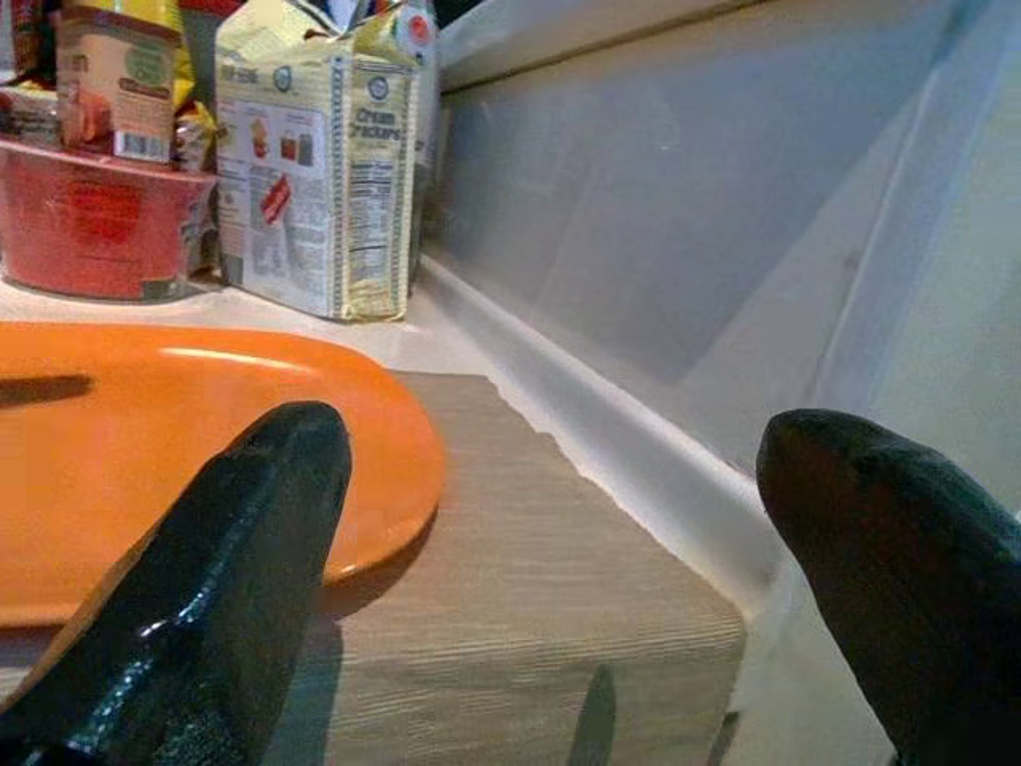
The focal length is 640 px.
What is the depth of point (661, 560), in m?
0.227
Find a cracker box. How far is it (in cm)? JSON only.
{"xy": [329, 166], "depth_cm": 42.3}
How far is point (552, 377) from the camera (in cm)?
35.4
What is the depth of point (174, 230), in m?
0.408
